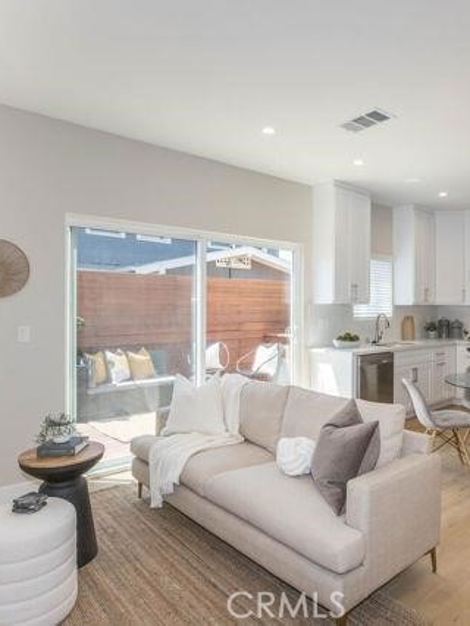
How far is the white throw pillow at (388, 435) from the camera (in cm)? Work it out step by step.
Edge pixels: (361, 399), (383, 466)
Real span ≈ 39.0 cm
Span in the image = sqrt((383 - 361)^2 + (466 - 399)^2) = 71 px
Focal length ≈ 450 px
Depth = focal length * real span / span in the image = 450 * 39.0 / 71 = 247.2 cm
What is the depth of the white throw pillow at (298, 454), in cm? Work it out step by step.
Edge pixels: (275, 455), (313, 455)
Real span ≈ 21.9 cm
Span in the image = 313 - 275 = 38 px
Depth = focal length * real span / span in the image = 450 * 21.9 / 38 = 259.3 cm
